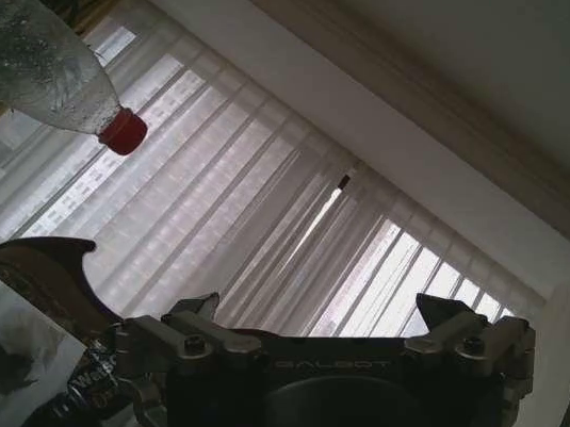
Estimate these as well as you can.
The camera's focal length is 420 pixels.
Say how far the spot at pixel (37, 215) is from the spot at pixel (470, 249).
1: 1.6 m
2: 0.9 m
3: 2.8 m
Answer: 3: 2.8 m
The spot at pixel (149, 101) or the spot at pixel (413, 65): which one is farther away from the camera?
1: the spot at pixel (413, 65)
2: the spot at pixel (149, 101)
Answer: 2: the spot at pixel (149, 101)
Find the depth of the spot at pixel (37, 215).
1: 1.4 m
2: 7.3 m
3: 4.2 m
4: 2.5 m
Answer: 4: 2.5 m
